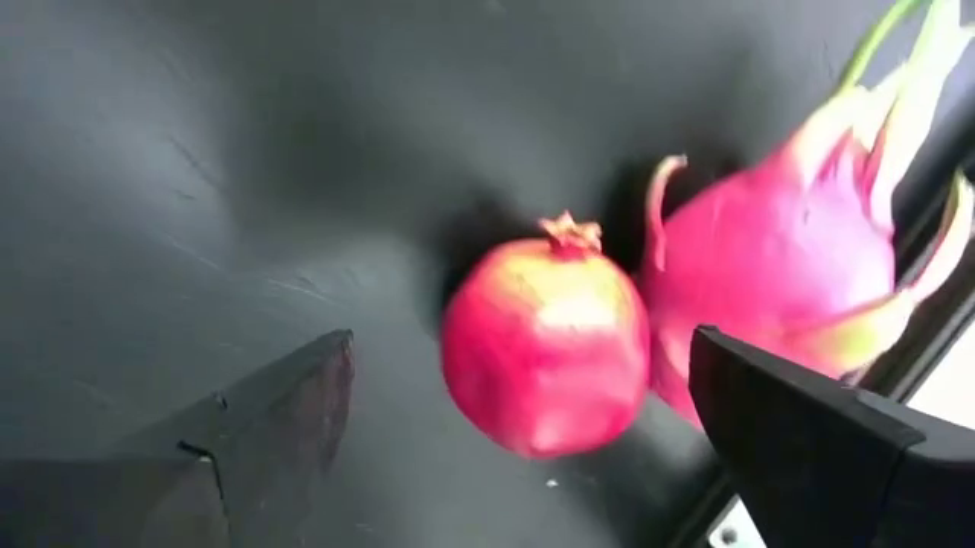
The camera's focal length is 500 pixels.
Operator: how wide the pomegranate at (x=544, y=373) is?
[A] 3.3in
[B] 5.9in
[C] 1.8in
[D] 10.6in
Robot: A
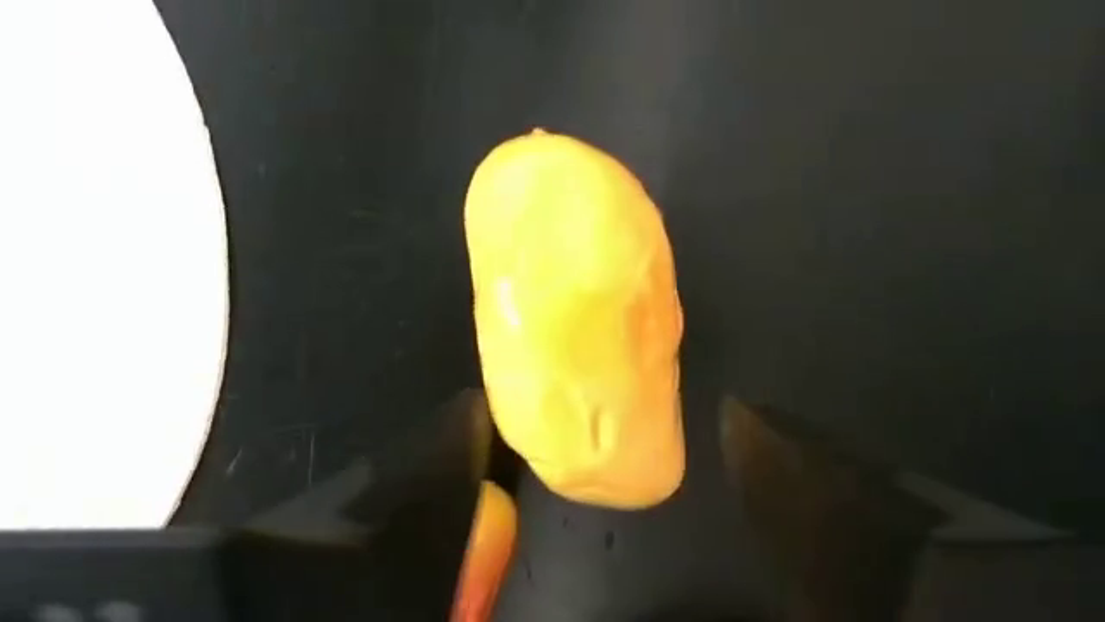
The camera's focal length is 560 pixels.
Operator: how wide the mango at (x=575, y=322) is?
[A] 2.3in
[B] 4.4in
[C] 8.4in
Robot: A
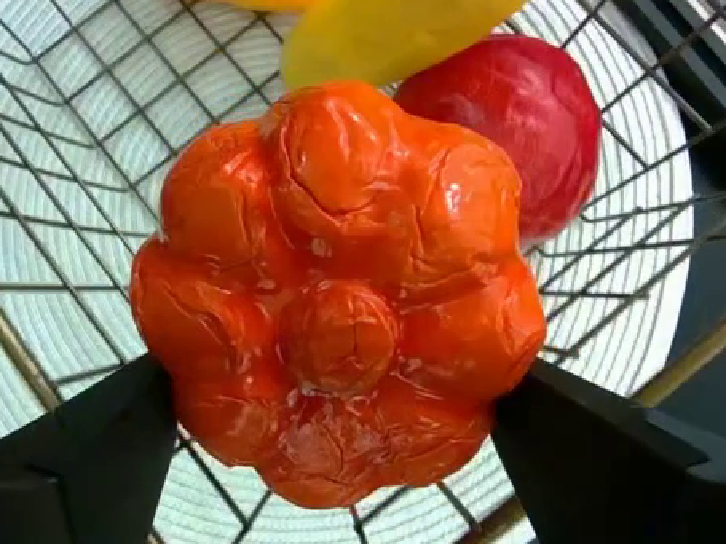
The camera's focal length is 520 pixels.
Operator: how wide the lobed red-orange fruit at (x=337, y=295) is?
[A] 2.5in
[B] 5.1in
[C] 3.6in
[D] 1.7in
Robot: A
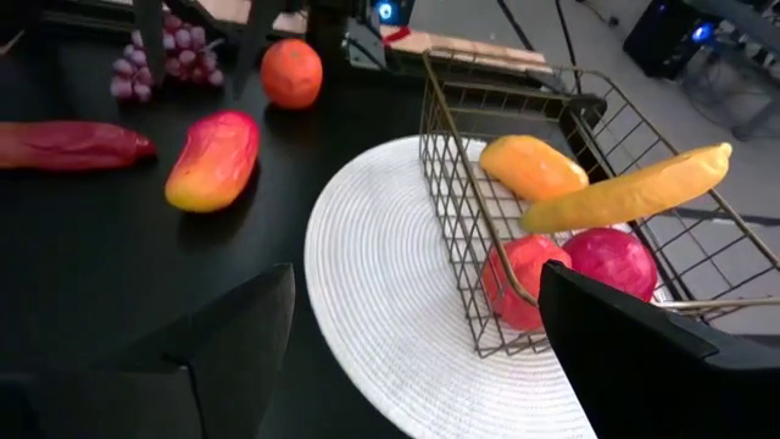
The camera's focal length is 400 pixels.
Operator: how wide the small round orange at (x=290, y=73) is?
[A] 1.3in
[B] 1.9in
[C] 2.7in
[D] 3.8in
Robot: C
